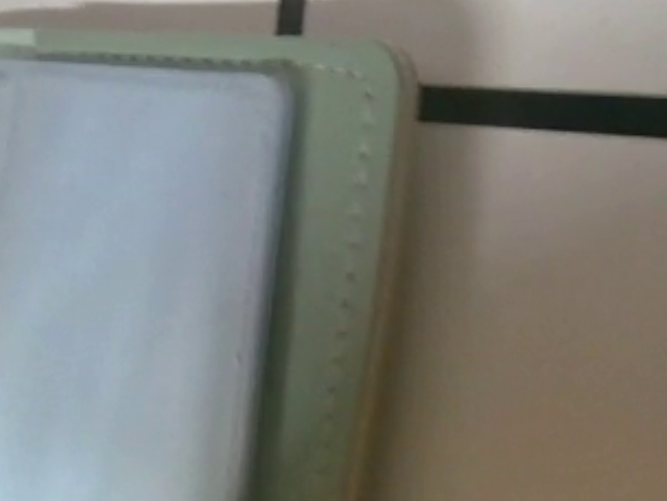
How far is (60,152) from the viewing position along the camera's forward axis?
109 mm

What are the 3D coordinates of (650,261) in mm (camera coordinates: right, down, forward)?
(29, 1, 80)

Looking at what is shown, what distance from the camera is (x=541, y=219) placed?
8.5 cm

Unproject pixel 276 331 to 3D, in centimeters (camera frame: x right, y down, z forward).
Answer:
(-0.6, 0.9, 9.5)

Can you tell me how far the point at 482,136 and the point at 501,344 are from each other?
2.1 cm

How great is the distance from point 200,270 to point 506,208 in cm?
3.4

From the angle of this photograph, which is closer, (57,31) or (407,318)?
(407,318)

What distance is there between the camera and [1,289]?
0.382 feet

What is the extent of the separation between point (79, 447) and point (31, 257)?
0.085ft

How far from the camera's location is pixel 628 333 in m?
0.08

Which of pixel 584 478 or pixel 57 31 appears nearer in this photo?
pixel 584 478

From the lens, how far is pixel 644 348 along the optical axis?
81mm

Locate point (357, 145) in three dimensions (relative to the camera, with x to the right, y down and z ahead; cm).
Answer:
(0.2, -1.1, 9.0)

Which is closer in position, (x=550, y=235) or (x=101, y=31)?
(x=550, y=235)

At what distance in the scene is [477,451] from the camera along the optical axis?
8.9 cm

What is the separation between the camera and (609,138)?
0.269ft

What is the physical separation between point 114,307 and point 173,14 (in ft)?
0.12

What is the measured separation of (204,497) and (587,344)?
45 mm

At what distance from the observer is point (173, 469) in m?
0.10

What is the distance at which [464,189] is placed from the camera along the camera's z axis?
0.09 meters
